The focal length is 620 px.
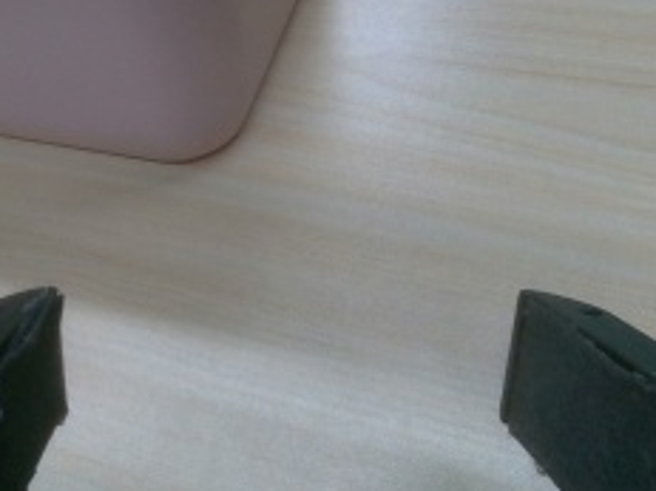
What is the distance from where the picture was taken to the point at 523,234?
0.168 metres

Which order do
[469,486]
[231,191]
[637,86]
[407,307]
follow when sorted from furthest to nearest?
1. [637,86]
2. [231,191]
3. [407,307]
4. [469,486]

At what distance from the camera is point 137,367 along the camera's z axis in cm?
14.4

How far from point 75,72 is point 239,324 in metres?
0.081

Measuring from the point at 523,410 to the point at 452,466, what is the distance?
1.57 inches

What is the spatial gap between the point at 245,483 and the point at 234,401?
0.019m

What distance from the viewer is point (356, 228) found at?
169 mm

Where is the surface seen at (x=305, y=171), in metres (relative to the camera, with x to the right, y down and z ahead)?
(-0.007, -0.021, 0.180)

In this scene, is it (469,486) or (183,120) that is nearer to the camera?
(469,486)

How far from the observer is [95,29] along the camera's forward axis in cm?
14.7

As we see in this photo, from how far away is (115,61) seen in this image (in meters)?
0.154

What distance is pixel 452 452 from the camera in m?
0.135

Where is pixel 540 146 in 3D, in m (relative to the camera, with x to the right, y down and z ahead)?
(0.058, -0.027, 0.185)

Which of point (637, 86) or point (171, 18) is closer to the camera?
point (171, 18)

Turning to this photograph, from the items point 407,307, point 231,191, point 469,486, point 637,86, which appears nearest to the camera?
point 469,486

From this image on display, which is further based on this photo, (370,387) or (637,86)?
(637,86)

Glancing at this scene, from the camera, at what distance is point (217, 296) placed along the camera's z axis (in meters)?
0.156

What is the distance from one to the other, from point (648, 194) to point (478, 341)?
0.211 feet

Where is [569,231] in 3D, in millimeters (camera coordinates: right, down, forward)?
(60, -3, 169)

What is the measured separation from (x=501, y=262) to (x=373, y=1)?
111mm

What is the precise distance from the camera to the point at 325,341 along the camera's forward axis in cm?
15.0

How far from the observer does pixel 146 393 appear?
140 mm
